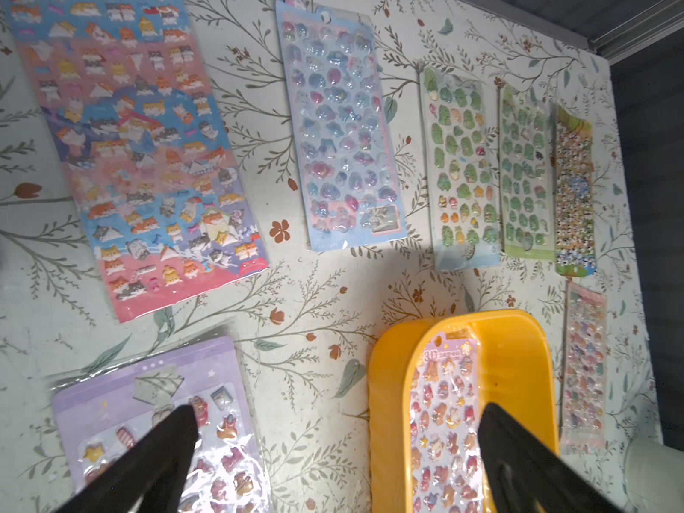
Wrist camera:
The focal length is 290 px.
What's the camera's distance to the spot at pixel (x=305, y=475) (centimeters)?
21.4 cm
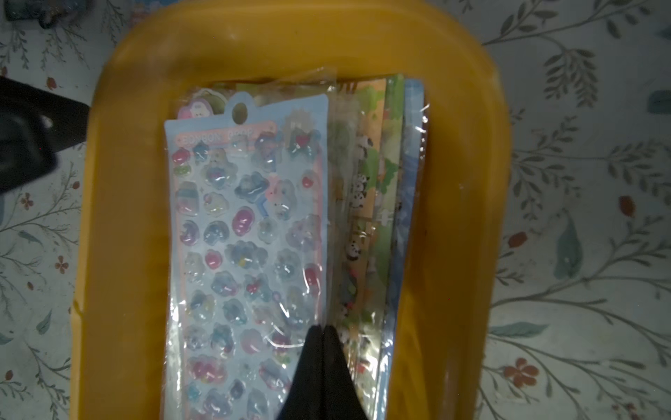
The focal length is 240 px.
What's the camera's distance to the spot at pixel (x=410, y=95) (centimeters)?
9.7 cm
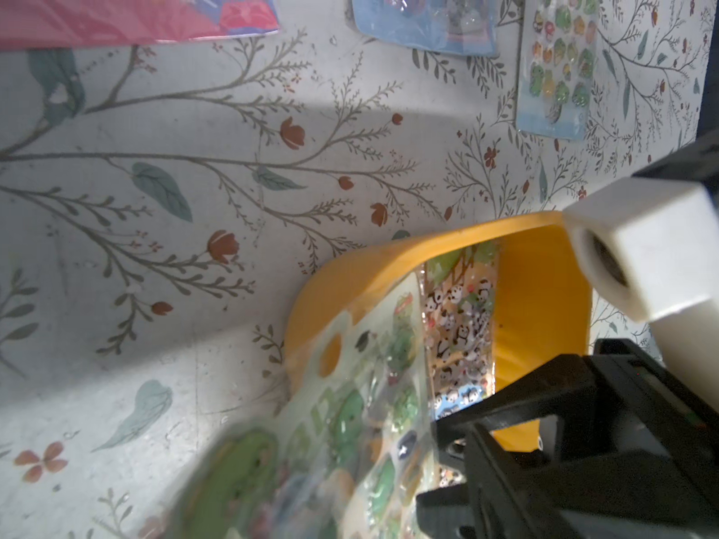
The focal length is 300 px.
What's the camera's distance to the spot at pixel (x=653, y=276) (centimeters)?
6.8 cm
